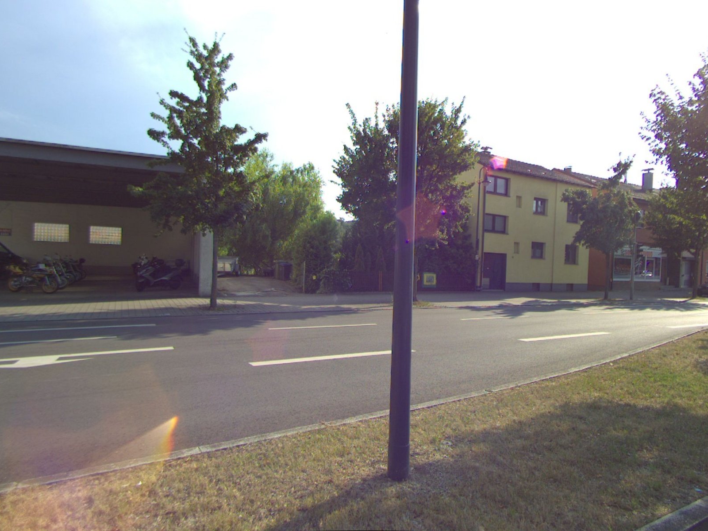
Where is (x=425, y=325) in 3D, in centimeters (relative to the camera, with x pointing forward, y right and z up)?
(1078, 179, -144)

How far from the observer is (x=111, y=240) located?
32971mm

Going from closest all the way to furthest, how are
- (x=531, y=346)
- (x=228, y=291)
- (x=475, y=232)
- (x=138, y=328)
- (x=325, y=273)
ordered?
(x=531, y=346)
(x=138, y=328)
(x=228, y=291)
(x=325, y=273)
(x=475, y=232)

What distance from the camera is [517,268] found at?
27.0 m

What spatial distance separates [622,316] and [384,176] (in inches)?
377

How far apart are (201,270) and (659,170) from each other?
15.3 metres

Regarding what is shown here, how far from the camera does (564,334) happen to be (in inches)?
380

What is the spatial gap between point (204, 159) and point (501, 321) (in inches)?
401

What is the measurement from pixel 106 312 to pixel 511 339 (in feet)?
34.8

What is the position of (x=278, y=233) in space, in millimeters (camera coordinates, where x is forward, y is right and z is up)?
(28509, -4919, 1991)

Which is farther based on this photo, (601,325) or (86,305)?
(86,305)

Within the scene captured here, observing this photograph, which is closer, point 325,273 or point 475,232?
point 325,273

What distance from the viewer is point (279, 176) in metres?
30.8

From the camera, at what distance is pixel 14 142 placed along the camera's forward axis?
1466cm

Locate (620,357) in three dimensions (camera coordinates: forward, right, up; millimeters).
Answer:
(6689, 4173, -1389)

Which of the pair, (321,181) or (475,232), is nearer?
(475,232)

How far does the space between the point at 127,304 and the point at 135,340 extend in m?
6.51

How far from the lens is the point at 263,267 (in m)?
27.3

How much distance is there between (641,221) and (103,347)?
37664mm

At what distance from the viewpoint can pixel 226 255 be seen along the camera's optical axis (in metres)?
26.2

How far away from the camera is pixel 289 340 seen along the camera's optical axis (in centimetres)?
849

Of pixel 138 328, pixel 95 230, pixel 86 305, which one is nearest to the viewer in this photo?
pixel 138 328

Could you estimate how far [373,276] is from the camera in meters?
22.6
